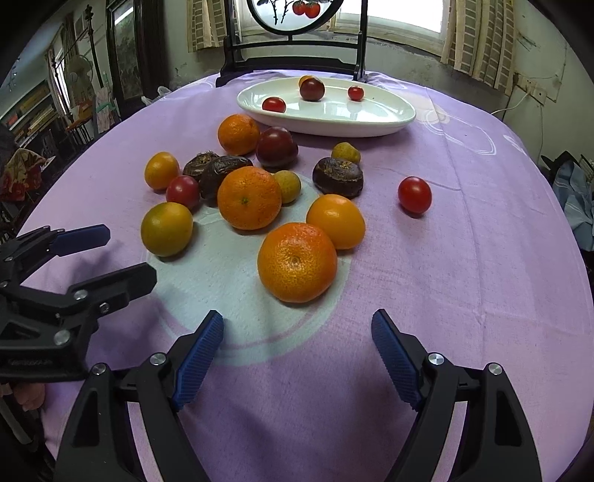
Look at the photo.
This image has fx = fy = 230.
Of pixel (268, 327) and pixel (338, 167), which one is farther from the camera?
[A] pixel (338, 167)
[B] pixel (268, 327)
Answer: [A] pixel (338, 167)
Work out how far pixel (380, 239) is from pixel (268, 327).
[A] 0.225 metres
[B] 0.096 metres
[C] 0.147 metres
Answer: [B] 0.096 metres
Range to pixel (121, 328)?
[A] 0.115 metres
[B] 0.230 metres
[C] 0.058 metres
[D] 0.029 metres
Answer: [A] 0.115 metres
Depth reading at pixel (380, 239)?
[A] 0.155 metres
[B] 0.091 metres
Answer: [A] 0.155 metres
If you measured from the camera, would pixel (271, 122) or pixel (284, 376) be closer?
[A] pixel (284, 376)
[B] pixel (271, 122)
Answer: [A] pixel (284, 376)
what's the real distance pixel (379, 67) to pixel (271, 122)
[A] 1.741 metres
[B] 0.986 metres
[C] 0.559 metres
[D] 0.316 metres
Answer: [B] 0.986 metres
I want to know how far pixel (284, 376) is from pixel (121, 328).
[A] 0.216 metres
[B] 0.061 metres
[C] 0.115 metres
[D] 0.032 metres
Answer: [C] 0.115 metres
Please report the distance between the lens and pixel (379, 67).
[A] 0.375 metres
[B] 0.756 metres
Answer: [B] 0.756 metres
